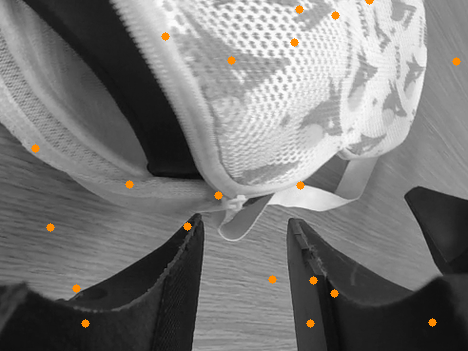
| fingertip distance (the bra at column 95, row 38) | 86 mm |
